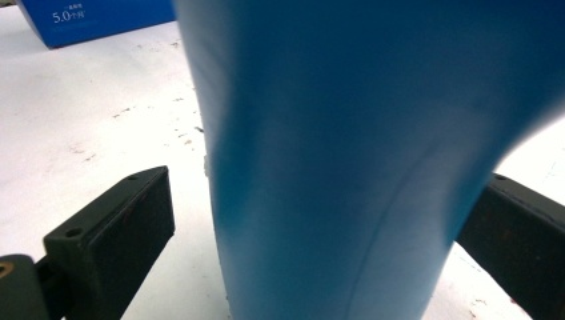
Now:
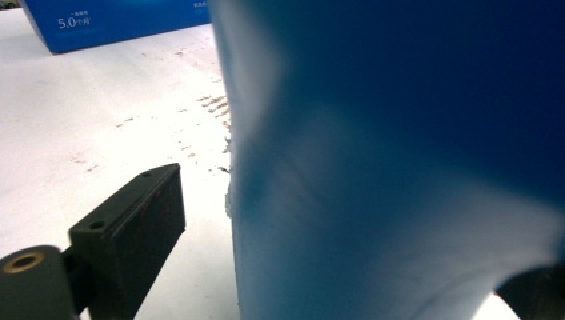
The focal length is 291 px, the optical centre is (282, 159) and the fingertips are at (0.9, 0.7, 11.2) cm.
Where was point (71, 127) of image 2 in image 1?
[69, 119]
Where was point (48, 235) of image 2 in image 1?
[47, 223]
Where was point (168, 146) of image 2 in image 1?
[165, 134]
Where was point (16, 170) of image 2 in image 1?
[16, 161]
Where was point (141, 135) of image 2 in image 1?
[139, 124]
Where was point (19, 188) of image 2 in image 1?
[19, 178]
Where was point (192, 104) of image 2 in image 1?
[188, 93]
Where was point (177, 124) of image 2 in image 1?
[174, 113]
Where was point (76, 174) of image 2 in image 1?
[75, 163]
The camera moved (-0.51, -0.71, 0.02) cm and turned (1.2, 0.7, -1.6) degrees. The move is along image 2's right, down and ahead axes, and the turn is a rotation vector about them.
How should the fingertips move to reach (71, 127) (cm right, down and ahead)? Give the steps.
Match in image 1: (69, 119)
Lens distortion: small
Corrected for the turn = (69, 119) rotated by (-1.2, -0.7, 1.6) degrees = (65, 119)
Parallax in y = 119 - 127 = -8 px, too small to triangulate
Estimated depth: about 23.7 cm
Right of the camera: about -17.4 cm
Down from the camera: about -2.6 cm
From the fingertips = (right, down, depth) - fingertips = (-17.4, -2.6, 23.7) - (0.9, 0.7, 11.2) = (-18.3, -3.3, 12.5) cm
Would closing now pinch that exact spot? no
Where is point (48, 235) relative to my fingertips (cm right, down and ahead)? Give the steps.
Match in image 1: (47, 223)
Lens distortion: small
Corrected for the turn = (47, 223) rotated by (-1.2, -0.7, 1.6) degrees = (38, 223)
Parallax in y = 223 - 235 = -12 px
Pixels from centre = 223 - 159 = 64 px
Depth = (focal length * move down - pixels from centre * move ahead) / parallax = (291 * (-0.71) - 64 * 0.02) / (-12) = (-206.61 - 1.28) / (-12) = -207.89 / (-12) = 17.3 cm
Right of the camera: about -14.1 cm
Down from the camera: about 4.6 cm
From the fingertips = (right, down, depth) - fingertips = (-14.1, 4.6, 17.3) - (0.9, 0.7, 11.2) = (-15.0, 3.9, 6.1) cm
Would closing now pinch that exact spot? no
